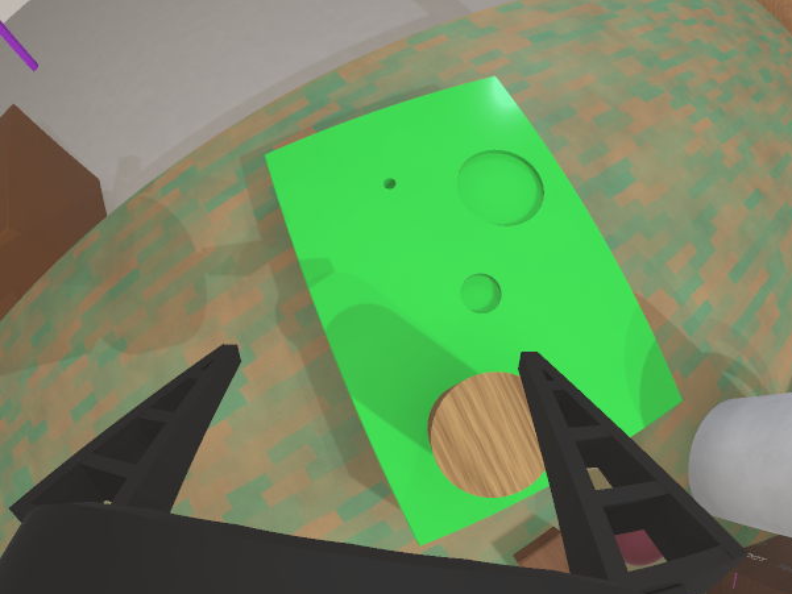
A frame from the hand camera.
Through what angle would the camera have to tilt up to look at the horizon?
Roughly 75°
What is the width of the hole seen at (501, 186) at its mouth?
Roughly 1.8 in
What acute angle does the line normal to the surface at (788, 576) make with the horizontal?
Roughly 0°
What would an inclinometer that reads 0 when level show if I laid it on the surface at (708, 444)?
Roughly 90°
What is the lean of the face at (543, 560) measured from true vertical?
Roughly 90°
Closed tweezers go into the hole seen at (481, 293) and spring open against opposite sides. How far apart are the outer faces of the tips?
Roughly 0.7 in
